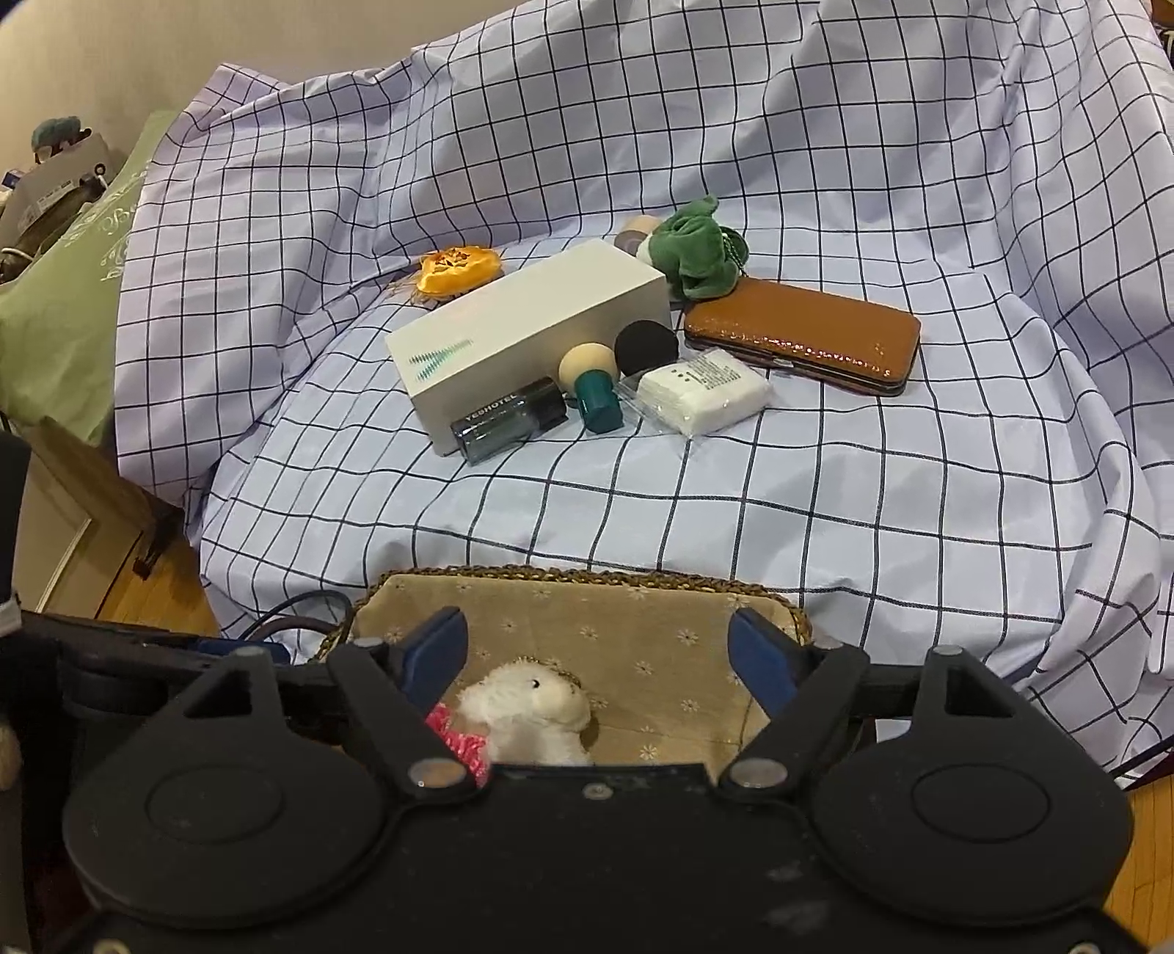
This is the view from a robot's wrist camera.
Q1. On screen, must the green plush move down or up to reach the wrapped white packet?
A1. Down

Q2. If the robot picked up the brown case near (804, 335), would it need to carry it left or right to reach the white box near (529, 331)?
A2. Left

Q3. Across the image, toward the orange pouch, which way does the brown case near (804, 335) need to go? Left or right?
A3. Left

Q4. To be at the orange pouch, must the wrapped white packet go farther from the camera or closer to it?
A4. Farther

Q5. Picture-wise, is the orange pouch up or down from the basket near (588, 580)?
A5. Up

